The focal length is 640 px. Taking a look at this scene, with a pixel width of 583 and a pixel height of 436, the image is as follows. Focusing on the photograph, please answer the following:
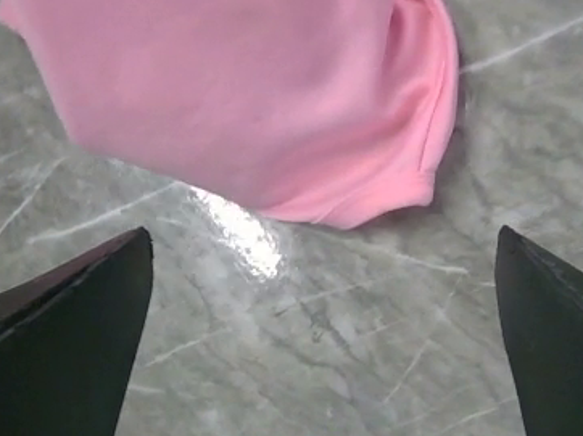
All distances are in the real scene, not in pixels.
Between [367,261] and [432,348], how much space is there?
4.7 centimetres

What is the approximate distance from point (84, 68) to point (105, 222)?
10.7cm

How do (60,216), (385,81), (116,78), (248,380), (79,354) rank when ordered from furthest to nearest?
(60,216) → (248,380) → (385,81) → (116,78) → (79,354)

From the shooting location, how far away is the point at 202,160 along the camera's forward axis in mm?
270

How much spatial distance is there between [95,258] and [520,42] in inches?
8.46

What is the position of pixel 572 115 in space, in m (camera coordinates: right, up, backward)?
(0.120, 0.044, -0.260)

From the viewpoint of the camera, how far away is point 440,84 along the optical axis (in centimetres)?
26.1

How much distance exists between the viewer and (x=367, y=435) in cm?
28.3

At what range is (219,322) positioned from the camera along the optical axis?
308 millimetres

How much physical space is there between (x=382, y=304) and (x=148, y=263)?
0.497ft

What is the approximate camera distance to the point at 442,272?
275mm

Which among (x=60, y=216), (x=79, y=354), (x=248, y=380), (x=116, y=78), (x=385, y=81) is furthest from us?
(x=60, y=216)

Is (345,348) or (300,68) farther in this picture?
(345,348)

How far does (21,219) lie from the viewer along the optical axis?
1.137 feet

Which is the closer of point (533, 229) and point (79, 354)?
point (79, 354)

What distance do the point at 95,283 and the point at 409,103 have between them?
0.183 metres

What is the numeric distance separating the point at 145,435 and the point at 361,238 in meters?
0.141

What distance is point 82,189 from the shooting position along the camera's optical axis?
0.336m

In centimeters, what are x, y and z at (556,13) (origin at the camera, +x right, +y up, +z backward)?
(11.6, 9.0, -26.4)

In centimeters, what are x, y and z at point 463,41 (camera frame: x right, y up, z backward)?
(7.7, 8.0, -27.6)

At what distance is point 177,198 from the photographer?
0.318 metres

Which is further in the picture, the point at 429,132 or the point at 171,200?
the point at 171,200

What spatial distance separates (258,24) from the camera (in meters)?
0.241
